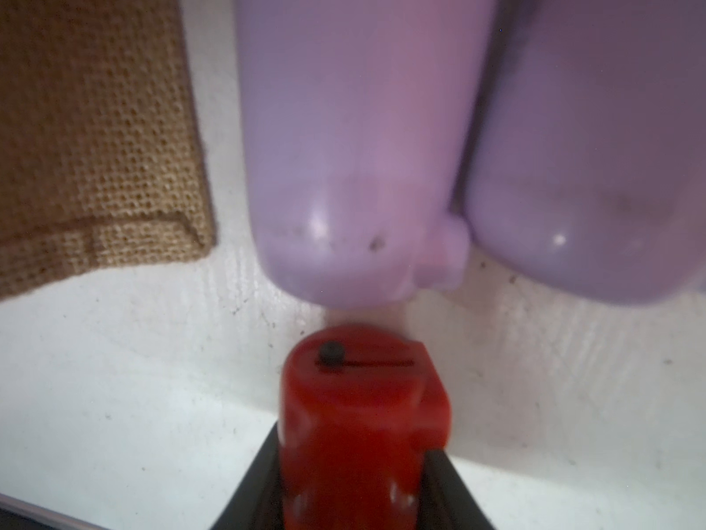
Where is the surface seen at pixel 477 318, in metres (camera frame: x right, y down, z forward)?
(0.033, 0.013, 0.079)

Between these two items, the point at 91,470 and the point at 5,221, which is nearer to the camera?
the point at 5,221

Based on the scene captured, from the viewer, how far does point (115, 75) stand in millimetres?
67

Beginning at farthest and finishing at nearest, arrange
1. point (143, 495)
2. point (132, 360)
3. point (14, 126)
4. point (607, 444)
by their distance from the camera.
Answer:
point (143, 495), point (132, 360), point (607, 444), point (14, 126)

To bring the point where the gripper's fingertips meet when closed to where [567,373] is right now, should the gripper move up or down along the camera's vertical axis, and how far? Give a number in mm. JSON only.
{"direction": "up", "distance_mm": 24}

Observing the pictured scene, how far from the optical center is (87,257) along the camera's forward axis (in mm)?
78

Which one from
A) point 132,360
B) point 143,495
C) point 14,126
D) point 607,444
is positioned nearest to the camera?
point 14,126

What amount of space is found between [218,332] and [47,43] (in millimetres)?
76

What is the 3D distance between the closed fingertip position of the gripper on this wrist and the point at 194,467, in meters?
0.081

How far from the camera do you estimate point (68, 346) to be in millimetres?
113

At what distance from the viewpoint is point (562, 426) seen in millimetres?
85

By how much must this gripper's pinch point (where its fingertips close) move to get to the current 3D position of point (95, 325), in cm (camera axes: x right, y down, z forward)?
(-9.2, -3.0, 1.1)

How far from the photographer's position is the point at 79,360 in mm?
115

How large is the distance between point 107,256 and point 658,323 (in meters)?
0.140

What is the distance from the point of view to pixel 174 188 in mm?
77

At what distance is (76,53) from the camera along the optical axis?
0.212ft

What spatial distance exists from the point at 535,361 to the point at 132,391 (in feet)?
0.465

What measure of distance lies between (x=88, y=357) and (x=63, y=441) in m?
0.062

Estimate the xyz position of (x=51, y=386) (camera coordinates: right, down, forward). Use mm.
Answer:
(-128, 48, 125)

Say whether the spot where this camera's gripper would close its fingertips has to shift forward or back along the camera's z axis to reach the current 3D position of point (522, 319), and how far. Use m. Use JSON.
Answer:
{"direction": "back", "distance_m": 0.019}

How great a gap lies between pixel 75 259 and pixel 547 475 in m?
0.147

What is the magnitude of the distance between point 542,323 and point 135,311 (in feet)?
0.408

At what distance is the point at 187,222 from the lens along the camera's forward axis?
0.264ft

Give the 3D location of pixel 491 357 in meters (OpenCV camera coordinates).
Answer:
(0.038, 0.024, 0.082)

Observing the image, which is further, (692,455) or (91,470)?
(91,470)

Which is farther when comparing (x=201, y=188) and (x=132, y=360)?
(x=132, y=360)

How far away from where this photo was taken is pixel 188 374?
4.19 inches
